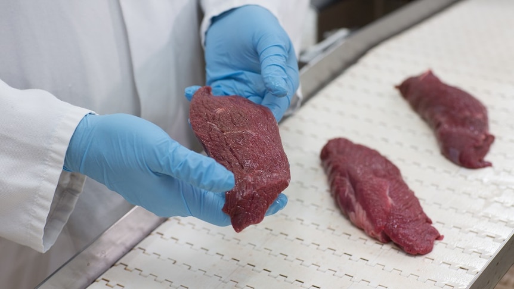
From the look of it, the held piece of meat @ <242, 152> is 736mm from the camera.
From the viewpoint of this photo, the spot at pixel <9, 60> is 778mm away.
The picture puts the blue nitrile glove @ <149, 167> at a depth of 692mm.
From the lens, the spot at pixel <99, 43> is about 837mm away.
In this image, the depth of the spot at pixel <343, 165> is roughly 873mm.
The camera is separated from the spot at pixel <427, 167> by 906mm.
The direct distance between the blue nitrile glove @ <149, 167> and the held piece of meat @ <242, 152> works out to 89mm.
